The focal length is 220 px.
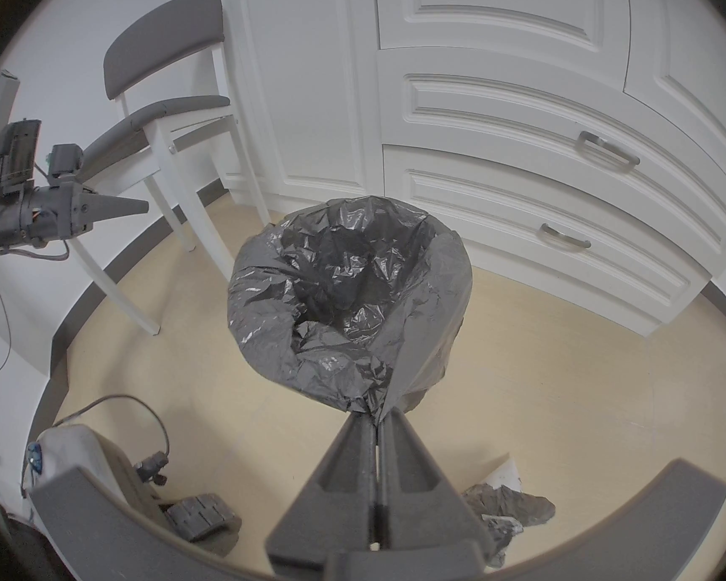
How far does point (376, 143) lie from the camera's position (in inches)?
16.05

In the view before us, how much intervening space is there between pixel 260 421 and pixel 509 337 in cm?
49.8

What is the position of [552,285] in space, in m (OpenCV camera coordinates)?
(0.447, -0.014, 0.409)

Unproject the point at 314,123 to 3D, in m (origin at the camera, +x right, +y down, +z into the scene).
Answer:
(-0.118, -0.394, 0.436)

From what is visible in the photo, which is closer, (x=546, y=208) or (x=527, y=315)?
(x=546, y=208)

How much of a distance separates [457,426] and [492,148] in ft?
1.522

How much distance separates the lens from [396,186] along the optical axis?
46.0 centimetres

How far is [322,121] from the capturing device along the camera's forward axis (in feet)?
1.395

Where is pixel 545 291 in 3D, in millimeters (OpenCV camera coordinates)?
(446, 1, 433)

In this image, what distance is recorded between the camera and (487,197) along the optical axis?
0.369 m

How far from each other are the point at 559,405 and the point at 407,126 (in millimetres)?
586

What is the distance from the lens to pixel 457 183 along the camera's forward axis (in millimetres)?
385

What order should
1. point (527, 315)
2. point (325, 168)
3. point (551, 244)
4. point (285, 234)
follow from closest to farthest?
point (285, 234) → point (551, 244) → point (527, 315) → point (325, 168)

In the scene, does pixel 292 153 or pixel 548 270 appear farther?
pixel 292 153

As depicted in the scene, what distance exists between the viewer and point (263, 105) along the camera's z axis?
45.2 centimetres

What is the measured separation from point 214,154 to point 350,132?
2.214 ft

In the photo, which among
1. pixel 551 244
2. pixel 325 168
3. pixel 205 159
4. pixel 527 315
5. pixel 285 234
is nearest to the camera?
pixel 285 234

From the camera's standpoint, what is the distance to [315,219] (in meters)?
0.206

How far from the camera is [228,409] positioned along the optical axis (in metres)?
0.339

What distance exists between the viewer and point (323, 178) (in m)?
0.551

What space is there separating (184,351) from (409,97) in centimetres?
71.2

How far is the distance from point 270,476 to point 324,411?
0.465ft
